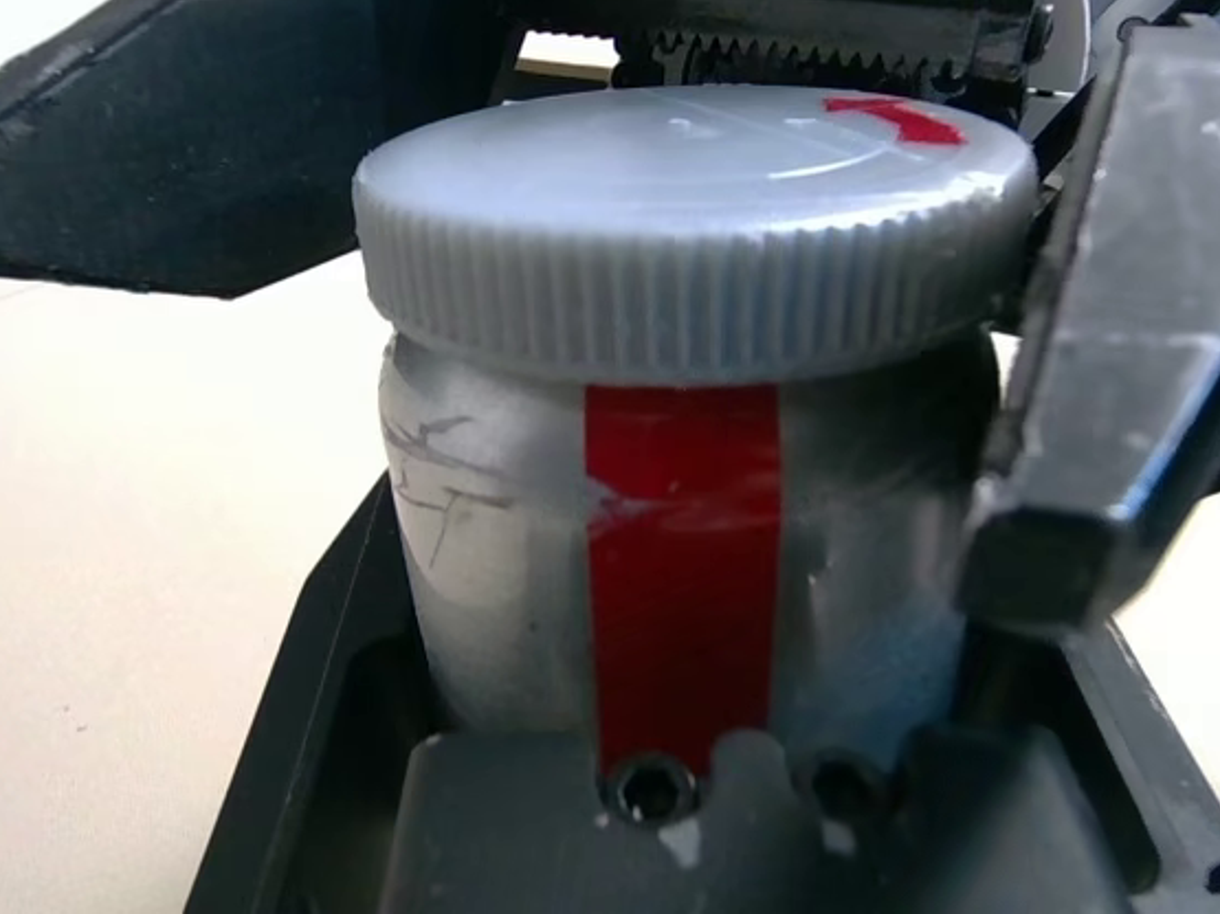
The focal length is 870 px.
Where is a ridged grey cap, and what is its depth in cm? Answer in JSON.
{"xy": [680, 233], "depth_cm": 5.5}
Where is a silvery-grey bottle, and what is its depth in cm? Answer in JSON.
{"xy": [689, 385], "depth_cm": 5.9}
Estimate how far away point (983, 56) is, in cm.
10.2
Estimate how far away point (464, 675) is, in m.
0.075
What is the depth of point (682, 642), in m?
0.066
